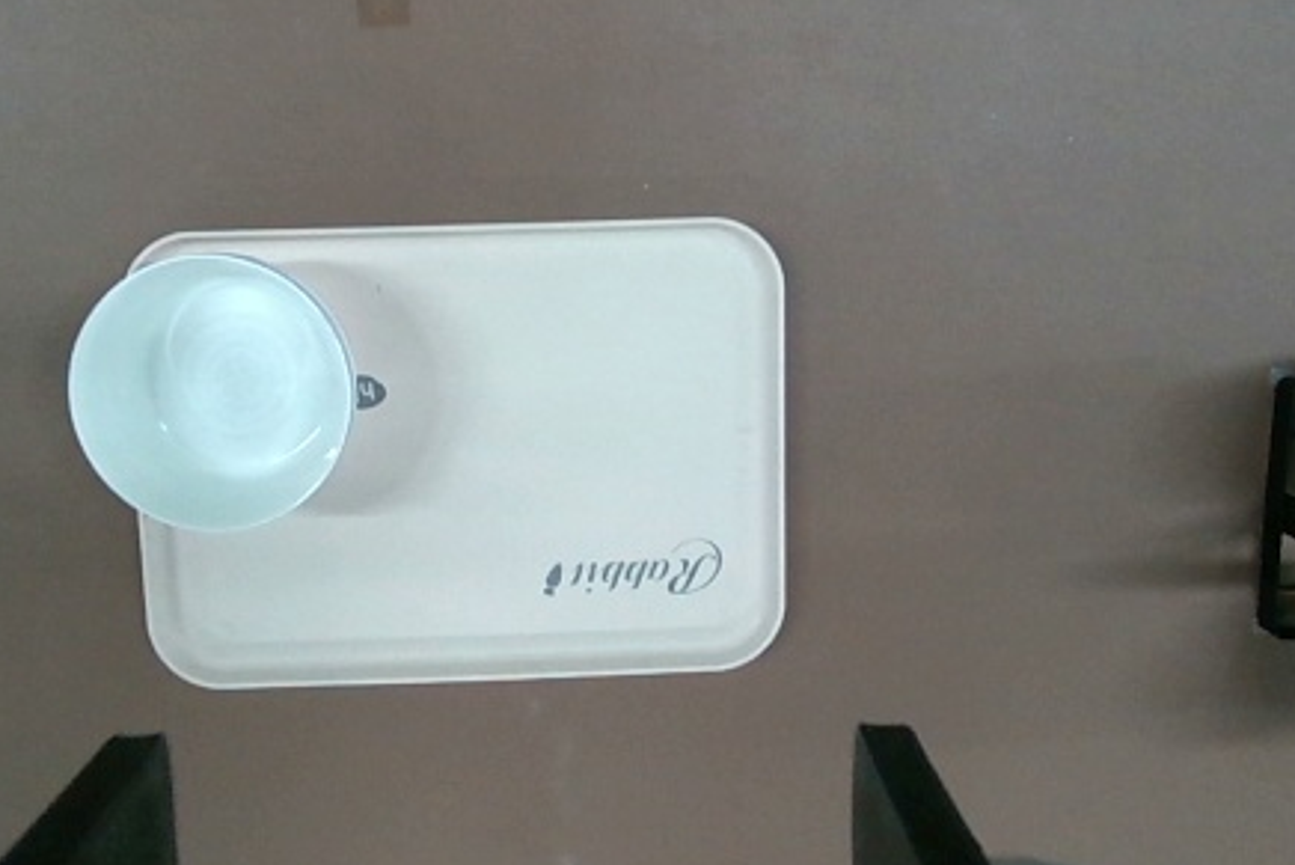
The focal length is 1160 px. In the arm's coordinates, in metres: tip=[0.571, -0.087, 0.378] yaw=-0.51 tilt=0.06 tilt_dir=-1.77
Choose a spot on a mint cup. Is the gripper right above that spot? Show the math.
Mint cup: pixel (209, 370)
Going straight down, the gripper lands at: (554, 328)
Gap right in the image: about -0.159 m
Gap up in the image: about -0.012 m
Image right, in the arm's axes = (cos(yaw), sin(yaw)) = (cos(-0.51), sin(-0.51)) = (0.873, -0.488)
Image up, in the arm's axes = (-sin(yaw), cos(yaw)) = (0.488, 0.873)
Move = gap right * image right + gap up * image up = -0.159 * (0.873, -0.488) + (-0.012) * (0.488, 0.873) = (-0.145, 0.067) m
Goal = tip + move = (0.571, -0.087) + (-0.145, 0.067) = (0.426, -0.020) m
Length of the move = sqrt((-0.145)^2 + 0.067^2) = 0.160 m
Lined up (within 0.02 m)? 0.160 >= 0.02, so no
